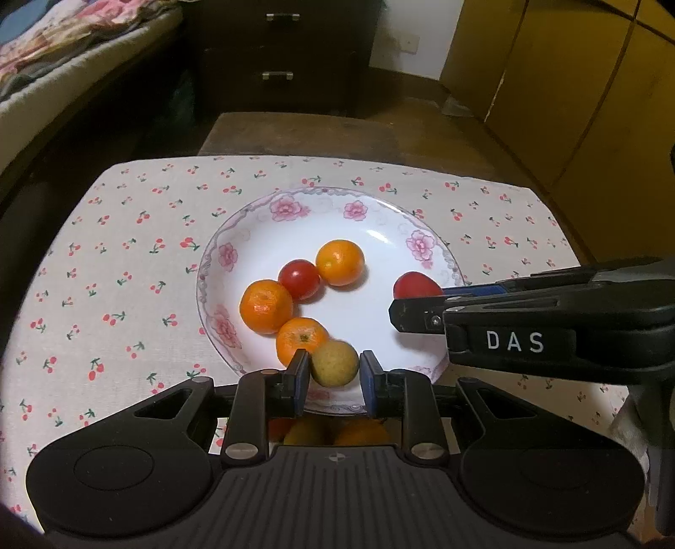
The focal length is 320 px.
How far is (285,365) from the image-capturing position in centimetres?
18.0

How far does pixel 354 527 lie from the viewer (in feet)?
0.133

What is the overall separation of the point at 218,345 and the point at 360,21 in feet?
3.164

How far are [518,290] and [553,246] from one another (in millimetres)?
242

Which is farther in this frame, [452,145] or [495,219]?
[452,145]

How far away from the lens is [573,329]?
0.063 m

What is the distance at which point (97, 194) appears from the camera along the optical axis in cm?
26.8

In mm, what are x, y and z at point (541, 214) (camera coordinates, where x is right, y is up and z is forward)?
(273, 94, 349)

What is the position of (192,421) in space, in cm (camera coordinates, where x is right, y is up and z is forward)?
(-3.8, -3.5, 7.1)

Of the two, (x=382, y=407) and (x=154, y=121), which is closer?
(x=382, y=407)

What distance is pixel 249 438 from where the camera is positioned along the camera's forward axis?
2.60 inches

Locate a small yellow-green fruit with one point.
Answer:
(336, 363)

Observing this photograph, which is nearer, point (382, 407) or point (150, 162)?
point (382, 407)

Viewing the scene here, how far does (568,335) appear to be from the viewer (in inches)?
2.55

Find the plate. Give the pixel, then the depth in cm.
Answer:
(325,199), 26.3 cm

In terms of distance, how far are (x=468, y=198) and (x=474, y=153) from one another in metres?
0.859

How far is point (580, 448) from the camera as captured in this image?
0.049 metres

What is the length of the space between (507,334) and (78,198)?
476 mm

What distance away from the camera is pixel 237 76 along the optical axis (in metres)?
0.778
